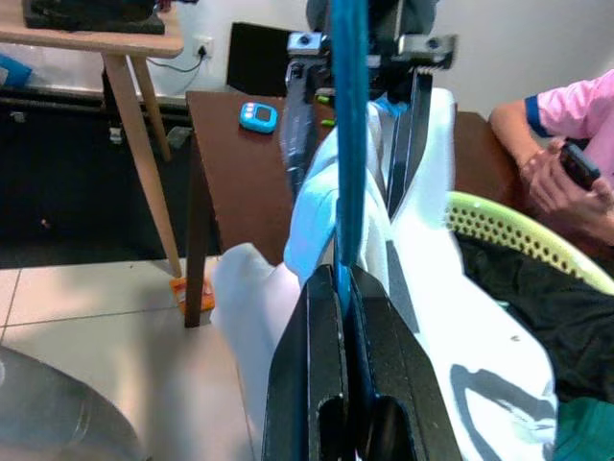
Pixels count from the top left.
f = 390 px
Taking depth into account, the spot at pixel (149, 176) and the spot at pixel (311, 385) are 926 millimetres apart.
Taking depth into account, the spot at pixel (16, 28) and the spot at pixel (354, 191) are 887 millimetres apart.
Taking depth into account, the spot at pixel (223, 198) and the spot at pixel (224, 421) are 606 millimetres apart.
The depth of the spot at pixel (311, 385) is 64 millimetres.
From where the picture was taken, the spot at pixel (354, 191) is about 74 millimetres away.
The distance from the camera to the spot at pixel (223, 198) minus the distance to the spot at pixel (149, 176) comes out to -361 millimetres.
